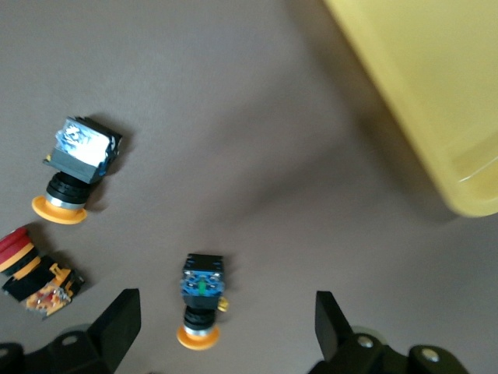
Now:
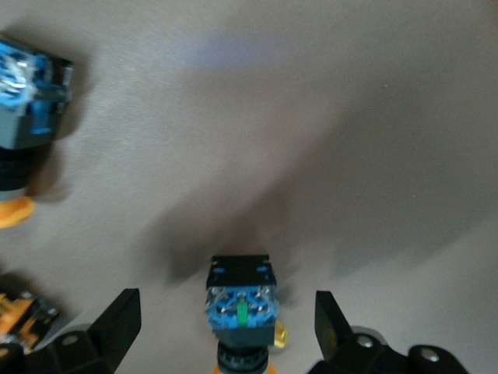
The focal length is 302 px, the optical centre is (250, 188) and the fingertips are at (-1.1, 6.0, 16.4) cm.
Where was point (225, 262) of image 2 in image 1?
[195, 257]
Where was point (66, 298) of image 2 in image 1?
[91, 272]
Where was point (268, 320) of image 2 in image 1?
[216, 293]
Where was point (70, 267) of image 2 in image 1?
[98, 252]
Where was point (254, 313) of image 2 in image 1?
[208, 288]
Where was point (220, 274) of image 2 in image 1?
[191, 264]
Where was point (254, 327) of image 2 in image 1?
[208, 297]
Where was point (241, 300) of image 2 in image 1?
[202, 279]
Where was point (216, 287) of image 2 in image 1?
[188, 271]
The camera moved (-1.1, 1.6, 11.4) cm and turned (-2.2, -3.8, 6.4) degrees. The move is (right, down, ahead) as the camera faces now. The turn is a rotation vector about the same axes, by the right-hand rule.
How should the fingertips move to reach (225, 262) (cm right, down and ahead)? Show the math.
Same point in image 1: (195, 257)
Lens distortion: small, but the point shifts too little to triangulate reliably
Depth by eye ~ 16.4 cm
Right of the camera = (x - centre x) * depth / focal length = (225 - 250) * 16.4 / 302 = -1.4 cm
Down from the camera = (y - centre y) * depth / focal length = (262 - 188) * 16.4 / 302 = 4.0 cm
Offset = (right, down, depth) - fingertips = (-1.4, 4.0, 16.4) - (-1.1, 6.0, 16.4) = (-0.3, -2.0, 0.0) cm
Is that point where the fingertips would close? no
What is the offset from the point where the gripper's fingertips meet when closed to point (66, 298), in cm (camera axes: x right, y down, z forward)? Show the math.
Same point in image 1: (91, 272)
Lens distortion: small
Corrected for the turn = (91, 272) rotated by (2.2, 3.8, -6.4) degrees = (126, 273)
Shift in x = 126 - 66 = 60 px
Pixels from centre = 126 - 250 = -124 px
Depth = (focal length * move right - pixels from centre * move ahead) / shift = (302 * (-1.1) - (-124) * 11.4) / 60 = (-332.2 - (-1413.6)) / 60 = 1081.4 / 60 = 18.0 cm
Right of the camera ~ -11.1 cm
Down from the camera ~ 6.7 cm
Offset = (right, down, depth) - fingertips = (-11.1, 6.7, 18.0) - (-1.1, 6.0, 16.4) = (-10.0, 0.7, 1.6) cm
Is that point where the fingertips would close? no
